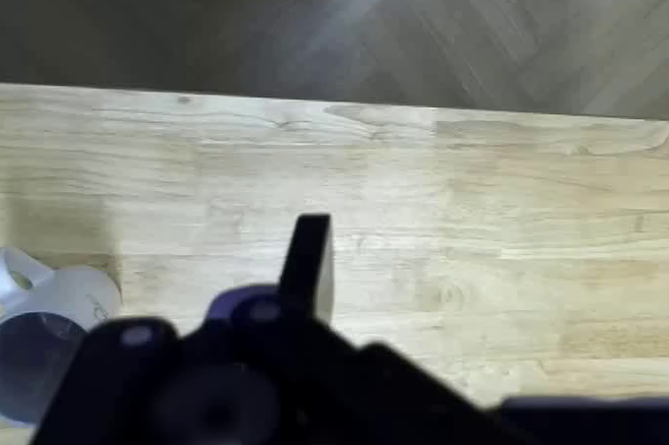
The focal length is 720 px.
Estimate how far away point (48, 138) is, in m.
0.582
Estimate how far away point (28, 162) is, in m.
0.582
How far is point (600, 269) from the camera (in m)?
0.708
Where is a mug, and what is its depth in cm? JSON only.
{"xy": [56, 301], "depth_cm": 49.2}
